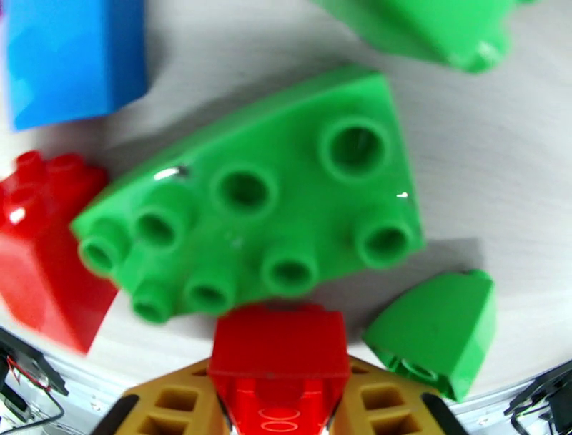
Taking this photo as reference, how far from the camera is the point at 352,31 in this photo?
4.6 cm

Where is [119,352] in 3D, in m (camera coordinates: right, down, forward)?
(-0.076, 0.061, 0.114)

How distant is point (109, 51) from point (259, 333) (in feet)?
0.223

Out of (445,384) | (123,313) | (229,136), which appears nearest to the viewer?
(229,136)

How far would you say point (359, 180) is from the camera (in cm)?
3.9

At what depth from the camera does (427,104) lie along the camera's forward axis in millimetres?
53

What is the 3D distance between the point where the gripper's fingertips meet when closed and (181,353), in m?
0.046

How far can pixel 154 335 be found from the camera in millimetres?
101

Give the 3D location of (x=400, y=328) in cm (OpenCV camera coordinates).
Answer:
(3.1, 2.9, 7.2)

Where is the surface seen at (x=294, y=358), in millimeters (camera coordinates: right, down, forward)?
(2, 31, 64)

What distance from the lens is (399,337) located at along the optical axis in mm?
70

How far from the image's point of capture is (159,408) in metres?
0.056

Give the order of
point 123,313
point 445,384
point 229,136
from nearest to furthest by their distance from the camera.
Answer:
point 229,136
point 445,384
point 123,313

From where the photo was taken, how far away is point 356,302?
0.084 meters

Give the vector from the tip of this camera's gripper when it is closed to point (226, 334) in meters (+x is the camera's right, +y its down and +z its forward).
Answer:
(-0.016, -0.021, -0.021)

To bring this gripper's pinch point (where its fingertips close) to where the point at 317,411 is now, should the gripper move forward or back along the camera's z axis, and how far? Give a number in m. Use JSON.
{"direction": "back", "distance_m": 0.021}

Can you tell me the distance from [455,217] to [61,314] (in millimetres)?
95

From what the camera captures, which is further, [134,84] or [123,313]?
[123,313]

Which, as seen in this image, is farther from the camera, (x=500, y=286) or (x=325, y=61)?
(x=500, y=286)

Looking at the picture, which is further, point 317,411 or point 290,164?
point 317,411

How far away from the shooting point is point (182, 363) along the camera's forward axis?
11.1 centimetres

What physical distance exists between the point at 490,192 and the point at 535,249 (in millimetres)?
37

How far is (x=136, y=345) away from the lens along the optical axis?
107 millimetres

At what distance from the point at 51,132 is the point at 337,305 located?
0.095 meters

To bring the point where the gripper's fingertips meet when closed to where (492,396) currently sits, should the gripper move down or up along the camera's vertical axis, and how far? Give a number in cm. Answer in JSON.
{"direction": "down", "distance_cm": 8.2}

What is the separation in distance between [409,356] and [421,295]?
0.019 metres
